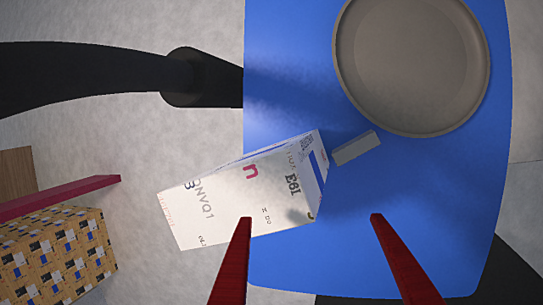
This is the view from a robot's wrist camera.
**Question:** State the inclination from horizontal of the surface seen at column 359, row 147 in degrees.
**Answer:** approximately 0°

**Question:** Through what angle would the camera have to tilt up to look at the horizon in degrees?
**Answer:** approximately 73°

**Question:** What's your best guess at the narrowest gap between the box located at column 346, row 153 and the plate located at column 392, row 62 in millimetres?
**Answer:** approximately 7mm

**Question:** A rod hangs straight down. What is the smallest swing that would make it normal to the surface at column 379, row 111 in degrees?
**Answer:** approximately 23°

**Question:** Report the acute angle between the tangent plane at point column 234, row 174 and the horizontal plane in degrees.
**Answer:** approximately 0°

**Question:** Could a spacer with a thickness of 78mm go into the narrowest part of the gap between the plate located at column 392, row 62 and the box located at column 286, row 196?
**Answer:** no

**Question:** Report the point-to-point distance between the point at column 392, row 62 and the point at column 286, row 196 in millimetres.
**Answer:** approximately 245mm

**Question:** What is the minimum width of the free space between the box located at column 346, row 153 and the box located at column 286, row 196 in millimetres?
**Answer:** approximately 9mm

